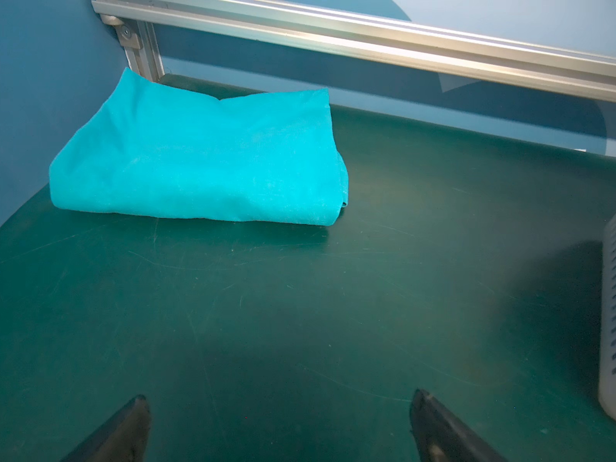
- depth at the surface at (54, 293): 15.6 cm
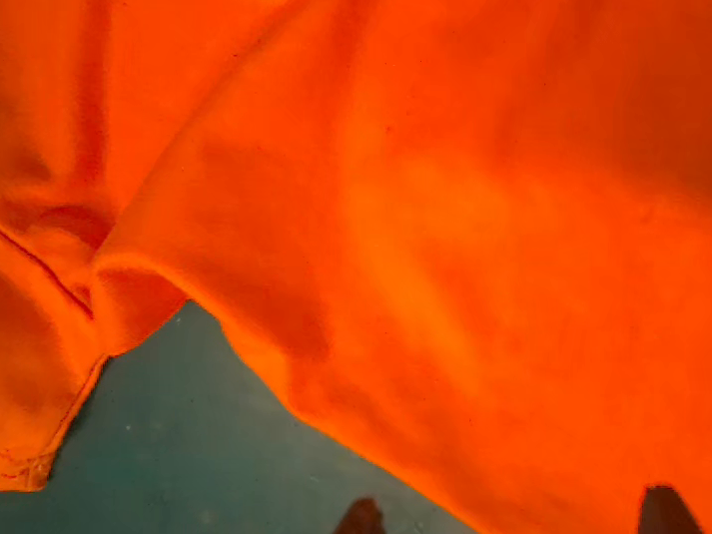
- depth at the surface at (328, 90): 17.8 cm
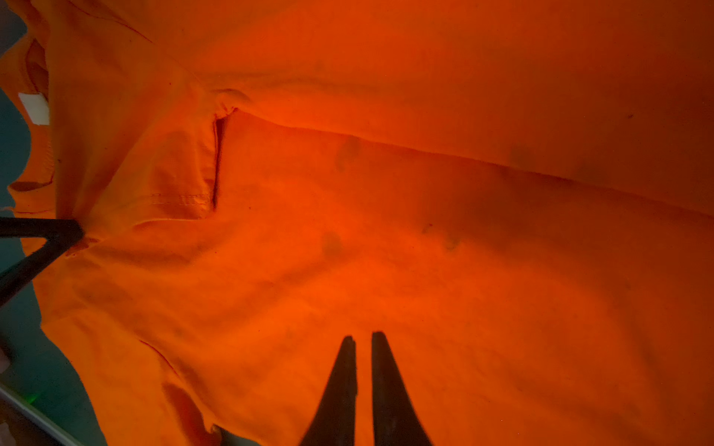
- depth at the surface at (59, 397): 27.0 cm
